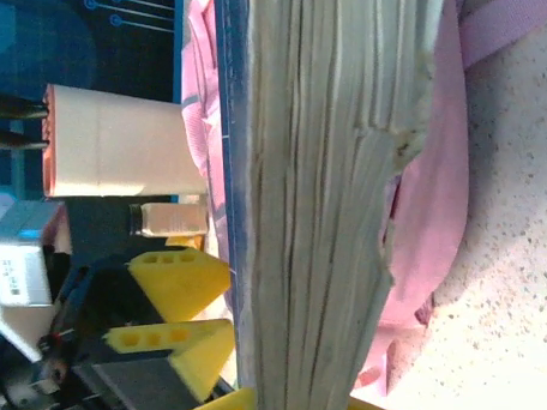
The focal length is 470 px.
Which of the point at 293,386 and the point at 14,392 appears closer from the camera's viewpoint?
the point at 293,386

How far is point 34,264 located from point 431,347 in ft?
0.810

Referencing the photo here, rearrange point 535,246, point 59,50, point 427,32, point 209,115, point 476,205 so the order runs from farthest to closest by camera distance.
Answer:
point 59,50 → point 209,115 → point 476,205 → point 535,246 → point 427,32

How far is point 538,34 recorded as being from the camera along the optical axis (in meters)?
0.254

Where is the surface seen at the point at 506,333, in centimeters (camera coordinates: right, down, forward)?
(13.5, 7.4, 26.2)

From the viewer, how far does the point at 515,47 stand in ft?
0.872

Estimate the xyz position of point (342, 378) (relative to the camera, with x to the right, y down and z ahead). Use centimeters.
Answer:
(0.9, 2.3, 6.0)

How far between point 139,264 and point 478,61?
0.240 metres

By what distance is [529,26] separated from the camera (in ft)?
0.842

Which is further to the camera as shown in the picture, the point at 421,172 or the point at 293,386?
the point at 421,172

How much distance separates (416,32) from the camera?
5.7 cm

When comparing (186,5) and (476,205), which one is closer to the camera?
(476,205)

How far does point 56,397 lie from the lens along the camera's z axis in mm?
229

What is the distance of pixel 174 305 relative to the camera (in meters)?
0.294

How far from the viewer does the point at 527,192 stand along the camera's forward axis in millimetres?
255

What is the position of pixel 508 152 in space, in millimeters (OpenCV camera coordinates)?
(134, -30, 266)

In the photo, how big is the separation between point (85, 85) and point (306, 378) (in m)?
0.798

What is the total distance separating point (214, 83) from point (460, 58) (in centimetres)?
29.7

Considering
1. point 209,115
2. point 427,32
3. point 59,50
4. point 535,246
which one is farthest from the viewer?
point 59,50

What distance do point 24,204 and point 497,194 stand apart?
257 millimetres

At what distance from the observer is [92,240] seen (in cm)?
78.5

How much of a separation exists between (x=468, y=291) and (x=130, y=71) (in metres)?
0.681

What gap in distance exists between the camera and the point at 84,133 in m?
0.564
